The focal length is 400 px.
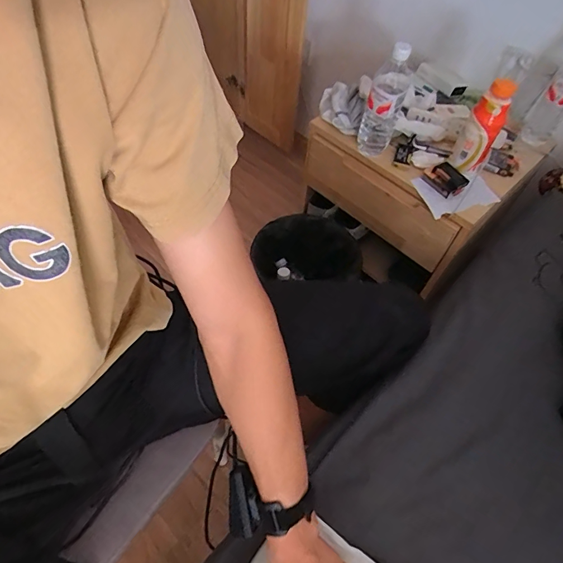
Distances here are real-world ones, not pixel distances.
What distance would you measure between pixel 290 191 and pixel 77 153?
136.8 cm

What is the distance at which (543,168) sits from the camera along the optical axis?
90.3 cm

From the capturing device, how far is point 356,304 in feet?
2.05

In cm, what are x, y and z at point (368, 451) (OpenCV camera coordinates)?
(12.3, 24.0, 56.8)

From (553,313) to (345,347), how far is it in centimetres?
40.9

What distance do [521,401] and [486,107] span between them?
0.54m

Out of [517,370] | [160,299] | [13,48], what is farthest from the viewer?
[517,370]

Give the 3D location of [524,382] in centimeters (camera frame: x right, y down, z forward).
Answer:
(39.8, 16.5, 65.8)

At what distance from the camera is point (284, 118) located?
1572mm

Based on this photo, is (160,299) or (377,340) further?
(377,340)

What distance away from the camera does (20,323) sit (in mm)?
279

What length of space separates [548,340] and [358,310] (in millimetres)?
356

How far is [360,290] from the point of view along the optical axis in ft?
2.06

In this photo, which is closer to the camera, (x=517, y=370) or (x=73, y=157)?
(x=73, y=157)

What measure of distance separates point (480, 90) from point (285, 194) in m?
0.75

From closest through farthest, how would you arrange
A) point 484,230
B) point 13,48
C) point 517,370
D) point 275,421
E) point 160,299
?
point 13,48
point 275,421
point 160,299
point 517,370
point 484,230

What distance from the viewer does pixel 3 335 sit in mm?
276

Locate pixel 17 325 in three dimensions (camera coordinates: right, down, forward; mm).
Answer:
(-183, 31, 279)

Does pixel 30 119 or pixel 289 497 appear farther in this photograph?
pixel 289 497

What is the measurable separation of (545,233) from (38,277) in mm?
866

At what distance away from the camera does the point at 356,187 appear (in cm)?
95.0

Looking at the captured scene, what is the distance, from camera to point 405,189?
2.823ft

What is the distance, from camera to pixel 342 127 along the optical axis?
0.94m
